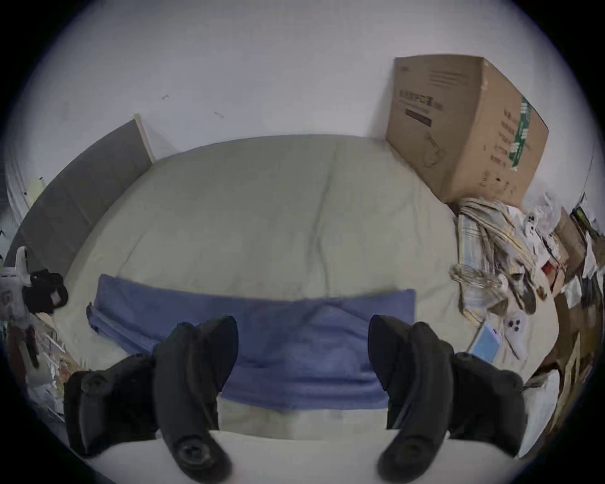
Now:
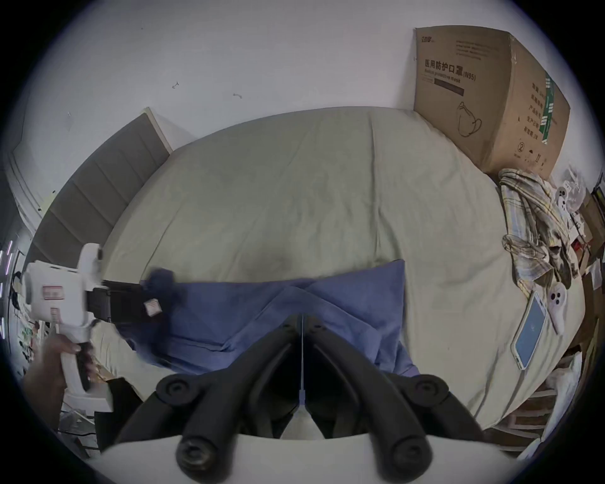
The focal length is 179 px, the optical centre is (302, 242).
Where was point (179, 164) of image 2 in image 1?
[159, 175]
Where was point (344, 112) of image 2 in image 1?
[316, 140]
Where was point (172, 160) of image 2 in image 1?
[154, 171]
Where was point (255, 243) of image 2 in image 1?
[208, 262]
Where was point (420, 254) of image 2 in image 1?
[350, 281]
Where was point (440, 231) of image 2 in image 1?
[377, 261]
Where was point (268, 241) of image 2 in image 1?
[219, 261]
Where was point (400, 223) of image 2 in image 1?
[337, 252]
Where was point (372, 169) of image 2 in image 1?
[323, 200]
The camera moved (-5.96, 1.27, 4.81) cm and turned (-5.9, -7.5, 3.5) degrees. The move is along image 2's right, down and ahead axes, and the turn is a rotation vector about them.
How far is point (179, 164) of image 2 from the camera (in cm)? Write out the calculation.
Match in image 1: (159, 175)
Lens distortion: too large to triangulate
Depth: about 67.0 cm
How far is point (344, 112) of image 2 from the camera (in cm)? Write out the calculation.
Match in image 1: (316, 140)
Lens distortion: too large to triangulate
Depth: about 65.8 cm
